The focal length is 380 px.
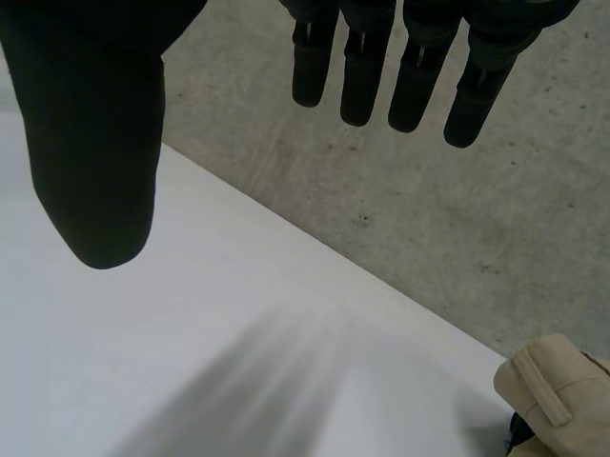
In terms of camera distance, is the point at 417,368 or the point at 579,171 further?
the point at 579,171

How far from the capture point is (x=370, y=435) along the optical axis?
1.015 feet

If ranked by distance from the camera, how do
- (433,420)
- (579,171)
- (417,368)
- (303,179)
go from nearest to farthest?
(433,420)
(417,368)
(579,171)
(303,179)

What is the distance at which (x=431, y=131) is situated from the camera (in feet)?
1.903

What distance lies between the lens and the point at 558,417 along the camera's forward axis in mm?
245

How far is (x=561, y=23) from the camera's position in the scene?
502 millimetres

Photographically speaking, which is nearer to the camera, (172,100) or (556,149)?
(556,149)

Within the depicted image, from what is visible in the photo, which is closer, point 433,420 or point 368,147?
point 433,420

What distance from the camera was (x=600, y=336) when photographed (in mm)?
548

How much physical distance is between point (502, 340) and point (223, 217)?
48.1 cm

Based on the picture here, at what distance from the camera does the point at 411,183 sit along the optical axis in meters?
0.603

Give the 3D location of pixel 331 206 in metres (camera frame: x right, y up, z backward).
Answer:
(0.051, 0.033, -0.653)

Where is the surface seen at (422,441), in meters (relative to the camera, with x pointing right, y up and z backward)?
(0.105, -0.188, -0.323)

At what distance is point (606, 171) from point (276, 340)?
0.503 metres

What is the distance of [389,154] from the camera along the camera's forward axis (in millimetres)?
607

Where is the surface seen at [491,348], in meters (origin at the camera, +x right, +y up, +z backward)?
(0.307, -0.200, -0.603)

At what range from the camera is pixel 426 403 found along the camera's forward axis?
0.375 meters

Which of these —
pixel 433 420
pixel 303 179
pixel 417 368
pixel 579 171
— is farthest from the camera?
pixel 303 179

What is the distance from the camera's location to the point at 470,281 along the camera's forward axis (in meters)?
0.597

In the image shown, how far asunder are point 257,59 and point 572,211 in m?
0.551

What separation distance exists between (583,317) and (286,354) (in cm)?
47.5

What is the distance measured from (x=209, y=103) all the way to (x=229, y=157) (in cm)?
10.8

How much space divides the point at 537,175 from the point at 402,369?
1.152 ft
